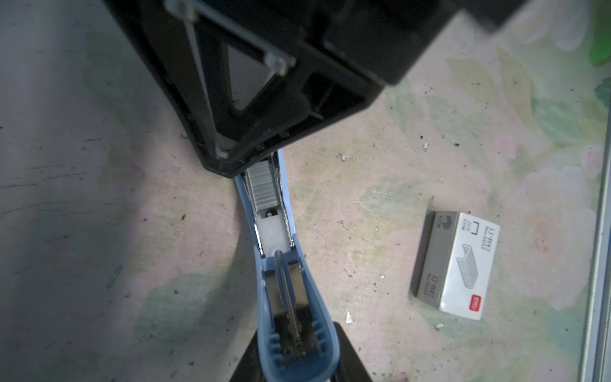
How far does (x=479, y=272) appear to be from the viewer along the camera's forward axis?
4.96 inches

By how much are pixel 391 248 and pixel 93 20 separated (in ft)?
0.663

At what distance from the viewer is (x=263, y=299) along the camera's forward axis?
9.1 centimetres

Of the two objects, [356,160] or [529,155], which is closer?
[356,160]

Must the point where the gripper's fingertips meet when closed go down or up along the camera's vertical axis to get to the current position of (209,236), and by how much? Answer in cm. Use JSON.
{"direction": "up", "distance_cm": 3.6}

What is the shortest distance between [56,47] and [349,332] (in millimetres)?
213

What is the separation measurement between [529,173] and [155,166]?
0.245m

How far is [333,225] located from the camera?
129mm

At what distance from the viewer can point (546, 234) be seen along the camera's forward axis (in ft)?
0.508

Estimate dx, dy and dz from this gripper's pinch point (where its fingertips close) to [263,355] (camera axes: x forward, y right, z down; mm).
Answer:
(-20, -11, -4)

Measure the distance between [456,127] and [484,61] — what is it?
0.164 ft

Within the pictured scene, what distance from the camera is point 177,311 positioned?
0.115 metres

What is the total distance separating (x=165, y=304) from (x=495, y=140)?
0.230 metres

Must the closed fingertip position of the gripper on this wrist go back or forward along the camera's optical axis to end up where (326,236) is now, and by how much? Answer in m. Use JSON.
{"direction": "forward", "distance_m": 0.035}

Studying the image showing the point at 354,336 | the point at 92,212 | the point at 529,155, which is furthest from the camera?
the point at 529,155

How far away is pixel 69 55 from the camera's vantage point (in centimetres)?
10.9

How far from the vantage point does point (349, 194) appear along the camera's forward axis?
0.431 ft

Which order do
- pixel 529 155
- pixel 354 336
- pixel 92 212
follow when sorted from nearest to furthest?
pixel 92 212 → pixel 354 336 → pixel 529 155

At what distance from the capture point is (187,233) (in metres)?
0.117

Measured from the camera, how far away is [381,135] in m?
0.135

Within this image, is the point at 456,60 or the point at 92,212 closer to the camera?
the point at 92,212

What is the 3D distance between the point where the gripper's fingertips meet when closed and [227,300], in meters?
0.046

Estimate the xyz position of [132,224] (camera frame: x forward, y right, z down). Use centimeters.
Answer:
(11.3, -8.6, 0.8)

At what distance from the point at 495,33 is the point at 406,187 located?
119 millimetres

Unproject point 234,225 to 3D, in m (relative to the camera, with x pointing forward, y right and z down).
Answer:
(0.120, -0.035, 0.009)

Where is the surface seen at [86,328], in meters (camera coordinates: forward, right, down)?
(0.109, -0.108, 0.057)

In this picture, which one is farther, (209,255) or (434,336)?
(434,336)
